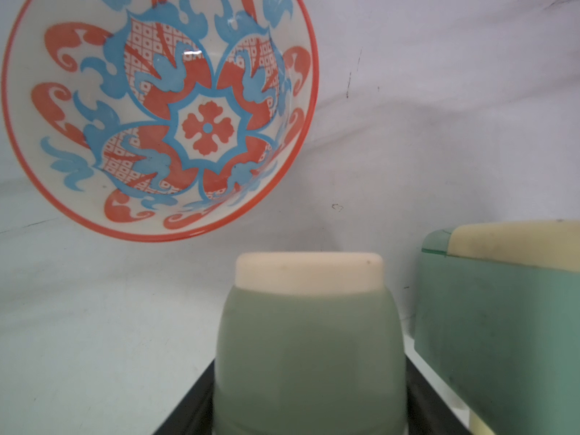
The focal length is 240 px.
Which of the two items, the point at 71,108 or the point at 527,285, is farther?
the point at 71,108

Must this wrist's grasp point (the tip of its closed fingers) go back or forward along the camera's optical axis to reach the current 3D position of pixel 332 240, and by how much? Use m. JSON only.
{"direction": "forward", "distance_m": 0.046}

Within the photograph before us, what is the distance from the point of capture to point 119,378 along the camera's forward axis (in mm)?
140

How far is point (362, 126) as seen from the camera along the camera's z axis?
0.146 metres

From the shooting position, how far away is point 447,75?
0.478 ft

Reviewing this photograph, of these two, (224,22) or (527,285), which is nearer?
(527,285)

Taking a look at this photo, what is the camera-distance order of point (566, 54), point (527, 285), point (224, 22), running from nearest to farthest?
point (527, 285)
point (224, 22)
point (566, 54)

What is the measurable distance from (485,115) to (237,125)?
148mm

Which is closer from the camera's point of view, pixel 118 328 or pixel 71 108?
pixel 71 108

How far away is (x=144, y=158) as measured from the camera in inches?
5.23

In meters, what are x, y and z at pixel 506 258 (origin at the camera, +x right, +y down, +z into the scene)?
(0.071, 0.012, 0.076)

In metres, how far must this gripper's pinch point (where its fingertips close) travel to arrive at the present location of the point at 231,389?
0.042

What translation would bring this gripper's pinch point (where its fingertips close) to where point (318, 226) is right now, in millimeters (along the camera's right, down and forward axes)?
(13, -46, 47)

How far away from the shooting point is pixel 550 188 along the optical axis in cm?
13.7

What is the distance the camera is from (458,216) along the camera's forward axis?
0.139 metres

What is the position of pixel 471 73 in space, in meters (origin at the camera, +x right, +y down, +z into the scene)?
(0.112, -0.083, 0.145)

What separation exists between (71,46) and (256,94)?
8.0 cm

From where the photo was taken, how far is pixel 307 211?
143 mm

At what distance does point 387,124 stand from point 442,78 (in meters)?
0.044

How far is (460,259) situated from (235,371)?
0.314 ft

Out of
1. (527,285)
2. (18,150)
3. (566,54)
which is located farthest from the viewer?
(566,54)

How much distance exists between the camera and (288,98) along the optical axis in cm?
11.4

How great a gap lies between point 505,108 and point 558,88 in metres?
0.036

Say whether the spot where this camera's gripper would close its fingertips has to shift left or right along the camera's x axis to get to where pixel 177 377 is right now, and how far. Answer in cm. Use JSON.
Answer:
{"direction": "left", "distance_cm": 6.7}

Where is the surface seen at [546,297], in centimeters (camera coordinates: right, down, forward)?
(7.0, 2.0, 6.3)

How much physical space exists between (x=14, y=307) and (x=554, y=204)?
316mm

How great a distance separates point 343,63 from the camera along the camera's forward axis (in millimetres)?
149
